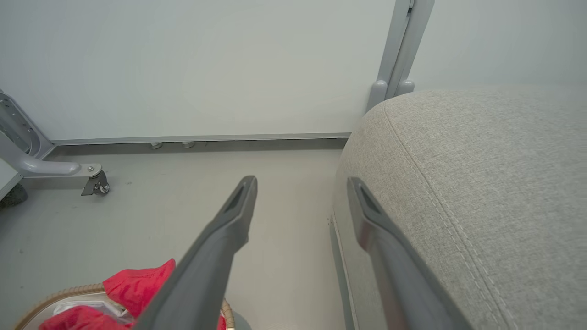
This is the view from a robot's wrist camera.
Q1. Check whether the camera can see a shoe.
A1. No.

